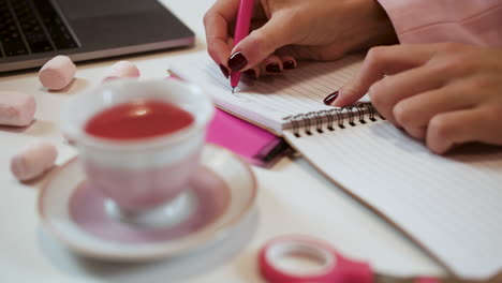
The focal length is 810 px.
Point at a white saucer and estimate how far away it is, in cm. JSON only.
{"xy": [148, 243], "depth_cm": 48.8}
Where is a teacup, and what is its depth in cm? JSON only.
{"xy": [138, 145], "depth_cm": 47.1}
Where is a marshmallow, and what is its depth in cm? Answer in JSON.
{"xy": [33, 161], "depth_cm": 57.4}
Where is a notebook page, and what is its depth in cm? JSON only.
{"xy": [269, 88], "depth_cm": 71.2}
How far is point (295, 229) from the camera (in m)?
0.534
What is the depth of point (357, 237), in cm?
52.8
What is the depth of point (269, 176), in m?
0.592
